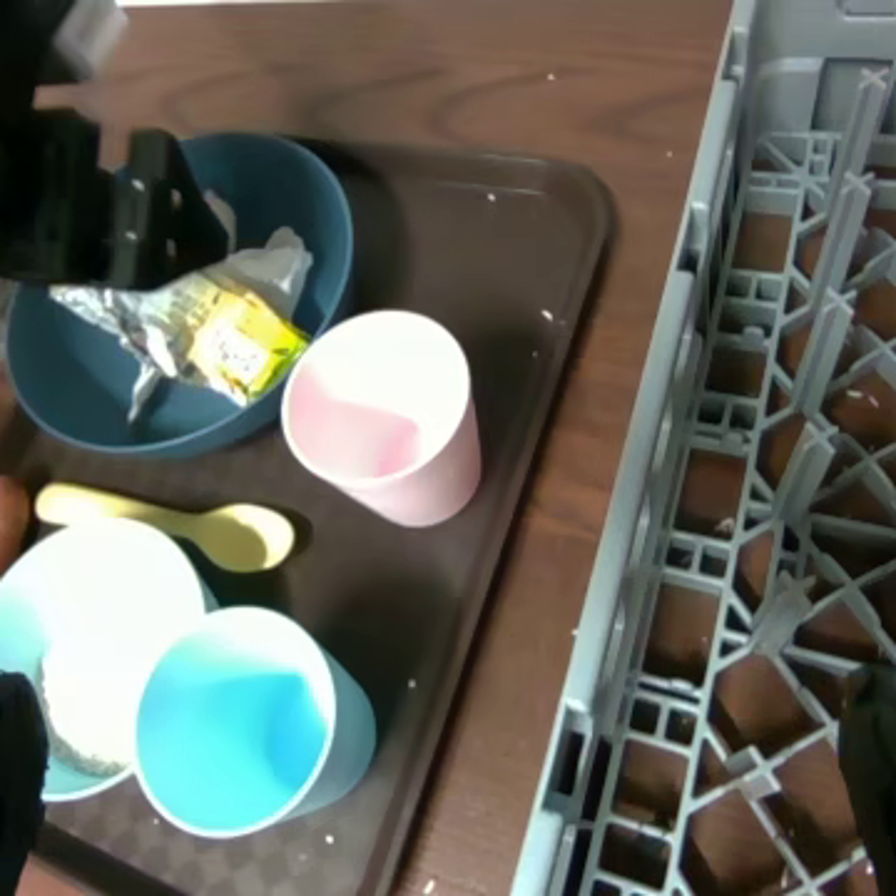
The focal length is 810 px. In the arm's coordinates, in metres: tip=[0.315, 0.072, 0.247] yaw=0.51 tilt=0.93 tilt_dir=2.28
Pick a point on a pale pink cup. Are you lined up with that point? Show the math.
Pale pink cup: pixel (379, 419)
Spot straight below the gripper: (571, 809)
Gap right in the image ≈ -0.078 m
Gap up in the image ≈ 0.163 m
Image right, in the arm's axes = (cos(yaw), sin(yaw)) = (cos(0.51), sin(0.51)) = (0.873, 0.488)
Image up, in the arm's axes = (-sin(yaw), cos(yaw)) = (-0.488, 0.873)
Move = gap right × image right + gap up × image up = -0.078 × (0.873, 0.488) + 0.163 × (-0.488, 0.873) = (-0.148, 0.104) m
Goal = tip + move = (0.315, 0.072) + (-0.148, 0.104) = (0.167, 0.176) m
Distance to move = √((-0.148)² + 0.104²) = 0.181 m
Lined up (within 0.02 m)? 0.181 ≥ 0.02, so no
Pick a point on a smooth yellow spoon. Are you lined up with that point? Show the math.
Smooth yellow spoon: pixel (242, 533)
Spot straight below the gripper: (571, 809)
Gap right in the image ≈ -0.156 m
Gap up in the image ≈ 0.127 m
Image right, in the arm's axes = (cos(yaw), sin(yaw)) = (cos(0.51), sin(0.51)) = (0.873, 0.488)
Image up, in the arm's axes = (-sin(yaw), cos(yaw)) = (-0.488, 0.873)
Move = gap right × image right + gap up × image up = -0.156 × (0.873, 0.488) + 0.127 × (-0.488, 0.873) = (-0.198, 0.035) m
Goal = tip + move = (0.315, 0.072) + (-0.198, 0.035) = (0.117, 0.107) m
Distance to move = √((-0.198)² + 0.035²) = 0.201 m
Lined up (within 0.02 m)? 0.201 ≥ 0.02, so no
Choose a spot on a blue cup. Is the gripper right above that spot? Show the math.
Blue cup: pixel (260, 725)
Spot straight below the gripper: (571, 809)
Gap right in the image ≈ -0.138 m
Gap up in the image ≈ 0.037 m
Image right, in the arm's axes = (cos(yaw), sin(yaw)) = (cos(0.51), sin(0.51)) = (0.873, 0.488)
Image up, in the arm's axes = (-sin(yaw), cos(yaw)) = (-0.488, 0.873)
Move = gap right × image right + gap up × image up = -0.138 × (0.873, 0.488) + 0.037 × (-0.488, 0.873) = (-0.139, -0.035) m
Goal = tip + move = (0.315, 0.072) + (-0.139, -0.035) = (0.176, 0.037) m
Distance to move = √((-0.139)² + (-0.035)²) = 0.143 m
Lined up (within 0.02 m)? 0.143 ≥ 0.02, so no
